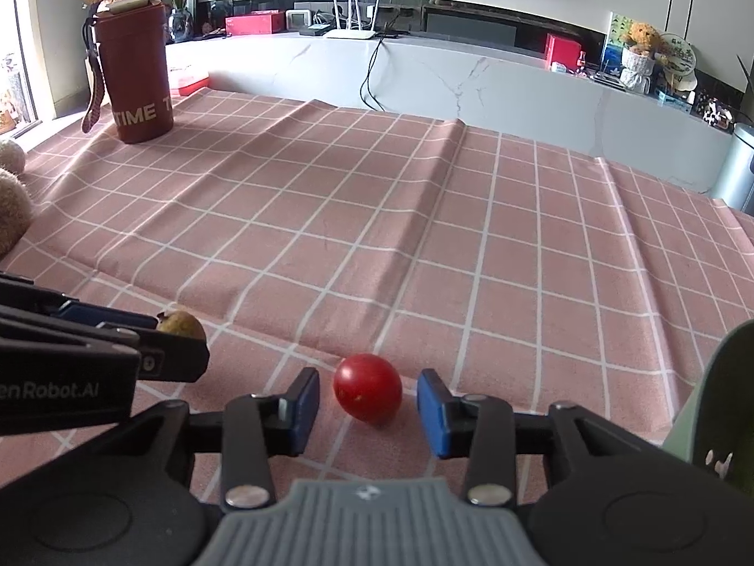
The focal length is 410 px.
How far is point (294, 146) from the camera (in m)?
0.362
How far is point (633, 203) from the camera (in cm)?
31.9
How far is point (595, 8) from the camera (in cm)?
119.1
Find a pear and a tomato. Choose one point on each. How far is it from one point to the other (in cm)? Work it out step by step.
Pear: at (182, 324), depth ≈ 15.7 cm
Tomato: at (368, 393), depth ≈ 15.3 cm
Gap in the image plane ≈ 8.0 cm
Depth gap = 15.7 - 15.3 = 0.4 cm
Distance = √(gap in the image plane² + depth gap²) = √(8.0² + 0.4²) = 8.0 cm
